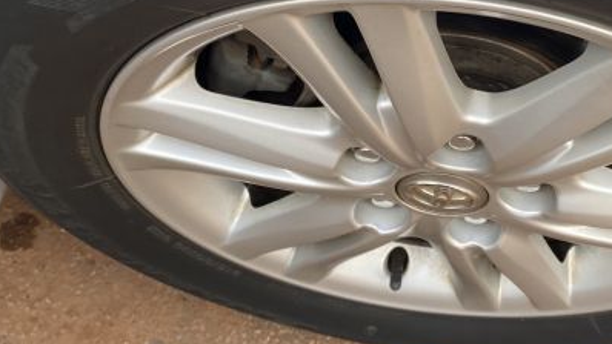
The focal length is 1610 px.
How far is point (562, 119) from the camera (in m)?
0.990
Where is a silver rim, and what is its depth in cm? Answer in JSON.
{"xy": [443, 154], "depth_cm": 105.0}
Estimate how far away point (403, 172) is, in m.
1.069
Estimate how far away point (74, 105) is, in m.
1.004
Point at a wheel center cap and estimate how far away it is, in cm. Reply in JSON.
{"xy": [442, 194], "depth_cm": 109.0}
